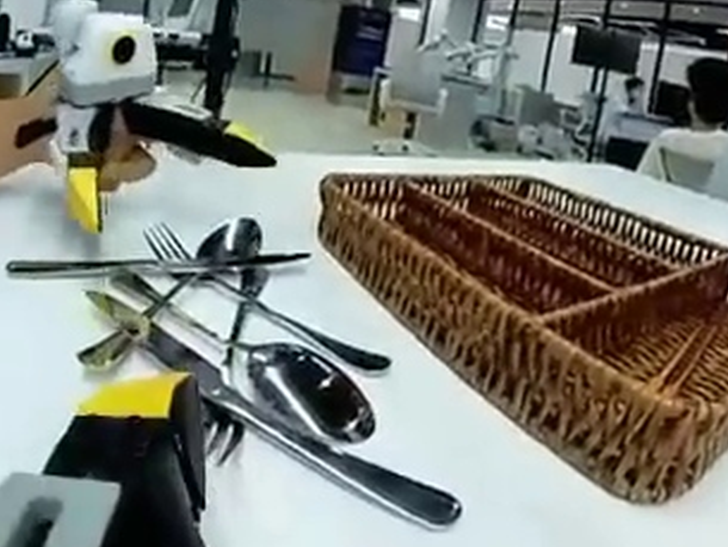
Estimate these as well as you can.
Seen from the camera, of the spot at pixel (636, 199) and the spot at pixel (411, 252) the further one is the spot at pixel (636, 199).
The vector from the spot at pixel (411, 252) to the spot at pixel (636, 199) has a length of 0.60 metres.
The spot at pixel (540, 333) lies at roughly 0.21 metres from the camera.
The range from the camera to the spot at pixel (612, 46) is 3.63 metres.
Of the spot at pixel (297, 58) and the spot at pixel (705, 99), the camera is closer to the spot at pixel (705, 99).
